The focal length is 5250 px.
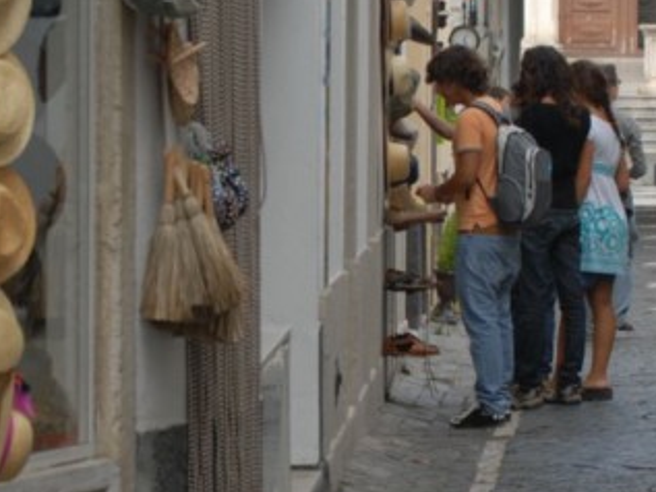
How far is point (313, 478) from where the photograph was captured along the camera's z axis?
70.3 feet

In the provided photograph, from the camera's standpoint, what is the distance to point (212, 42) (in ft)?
55.7

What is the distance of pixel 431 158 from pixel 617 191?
10.2 metres

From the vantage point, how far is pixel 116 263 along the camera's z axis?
15.8 meters

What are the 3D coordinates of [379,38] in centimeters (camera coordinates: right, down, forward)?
(28, -113, 2850)

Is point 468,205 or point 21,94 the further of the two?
point 468,205

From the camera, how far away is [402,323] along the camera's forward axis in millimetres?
31846

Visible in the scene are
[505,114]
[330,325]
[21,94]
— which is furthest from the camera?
[505,114]

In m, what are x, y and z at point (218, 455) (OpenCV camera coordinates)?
(-0.35, 0.67, 16.81)

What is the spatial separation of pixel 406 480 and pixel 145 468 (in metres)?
7.28

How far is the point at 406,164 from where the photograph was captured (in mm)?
29303

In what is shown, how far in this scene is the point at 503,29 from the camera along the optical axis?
2823 inches

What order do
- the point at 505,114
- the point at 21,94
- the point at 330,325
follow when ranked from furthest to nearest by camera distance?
the point at 505,114 > the point at 330,325 > the point at 21,94

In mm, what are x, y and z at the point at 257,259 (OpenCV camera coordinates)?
(-244, 47, 18187)

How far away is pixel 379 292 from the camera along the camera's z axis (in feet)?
92.6

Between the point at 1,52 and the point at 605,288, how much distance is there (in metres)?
14.2

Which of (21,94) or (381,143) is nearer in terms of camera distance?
(21,94)

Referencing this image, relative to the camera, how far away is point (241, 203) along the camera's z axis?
1730cm

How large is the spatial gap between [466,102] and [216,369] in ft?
33.5

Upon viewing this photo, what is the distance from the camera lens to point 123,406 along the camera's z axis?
1592 cm

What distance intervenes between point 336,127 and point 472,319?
2.76 metres

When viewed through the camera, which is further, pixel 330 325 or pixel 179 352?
pixel 330 325

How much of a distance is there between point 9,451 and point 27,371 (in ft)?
3.63
